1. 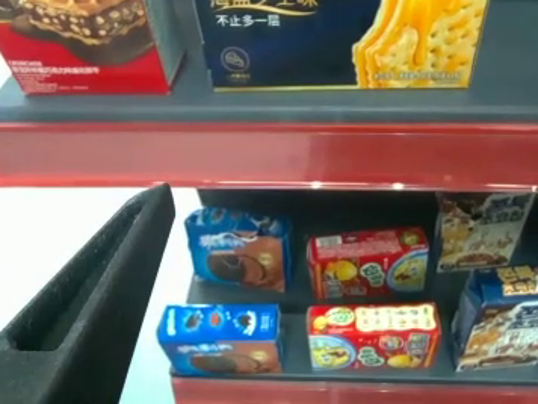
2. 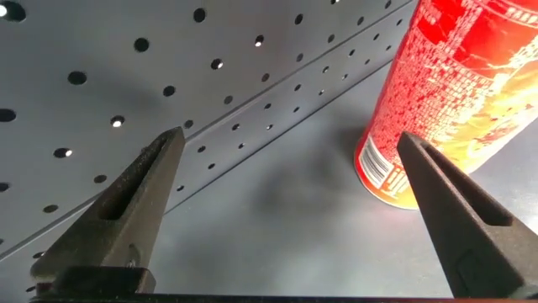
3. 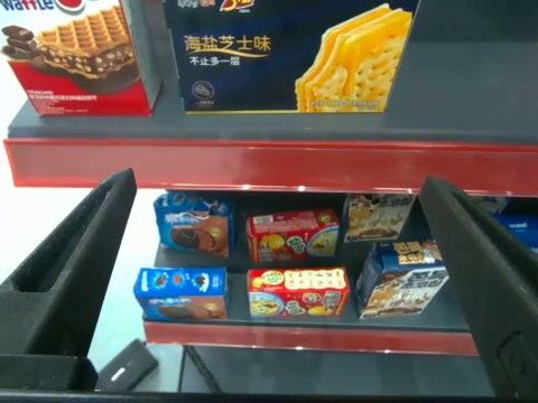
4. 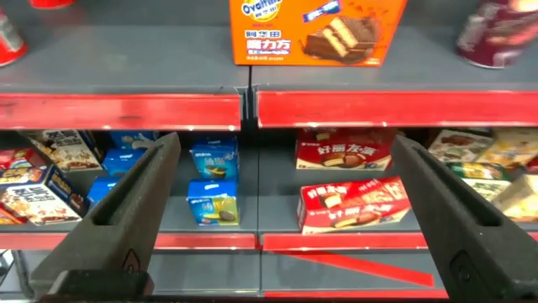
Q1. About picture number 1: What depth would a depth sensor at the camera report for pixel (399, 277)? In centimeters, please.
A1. ~58.7 centimetres

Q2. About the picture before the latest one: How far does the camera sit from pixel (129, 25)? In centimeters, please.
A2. ~22.4 centimetres

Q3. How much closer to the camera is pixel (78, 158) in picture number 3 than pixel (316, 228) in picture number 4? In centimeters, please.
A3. 33.5 centimetres

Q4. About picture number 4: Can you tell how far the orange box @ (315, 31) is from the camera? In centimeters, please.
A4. ~29.0 centimetres

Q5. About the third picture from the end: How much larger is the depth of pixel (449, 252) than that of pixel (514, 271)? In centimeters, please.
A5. ~2.3 centimetres

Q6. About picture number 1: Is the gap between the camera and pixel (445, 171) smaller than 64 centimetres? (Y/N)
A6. Y

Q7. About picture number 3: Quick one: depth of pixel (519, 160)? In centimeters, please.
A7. ~27.4 centimetres

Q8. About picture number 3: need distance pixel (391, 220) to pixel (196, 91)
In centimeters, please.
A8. ~45.7 centimetres

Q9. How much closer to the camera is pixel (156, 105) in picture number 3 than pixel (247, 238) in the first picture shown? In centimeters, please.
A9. 31.2 centimetres

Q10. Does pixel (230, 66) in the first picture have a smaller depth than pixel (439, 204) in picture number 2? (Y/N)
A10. N

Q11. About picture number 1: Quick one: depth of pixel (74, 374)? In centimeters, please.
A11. ~8.2 centimetres

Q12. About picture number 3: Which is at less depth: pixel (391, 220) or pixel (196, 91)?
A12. pixel (196, 91)

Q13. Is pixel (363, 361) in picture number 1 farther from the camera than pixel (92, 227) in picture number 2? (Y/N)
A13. Y

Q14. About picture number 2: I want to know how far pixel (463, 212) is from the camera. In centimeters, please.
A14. ~8.5 centimetres

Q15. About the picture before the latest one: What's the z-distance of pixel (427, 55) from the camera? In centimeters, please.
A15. ~33.1 centimetres

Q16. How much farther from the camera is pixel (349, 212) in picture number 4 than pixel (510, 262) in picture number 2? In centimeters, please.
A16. 49.3 centimetres

